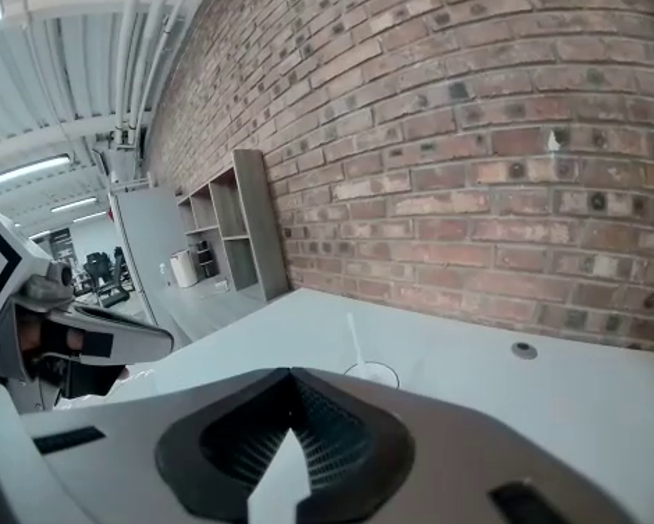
distance the spot at (272, 216) to the cup @ (370, 371): 26.7 inches
depth to the cup @ (370, 371): 10.9 inches
distant one of the spot at (272, 216), the spot at (142, 279): The spot at (142, 279)
the spot at (269, 91) range from camera: 24.7 inches
3D distance between the spot at (323, 159) and the spot at (407, 357): 22.0 inches
camera-to-spot at (323, 159) distance: 23.6 inches
the spot at (212, 310) depth value: 30.1 inches
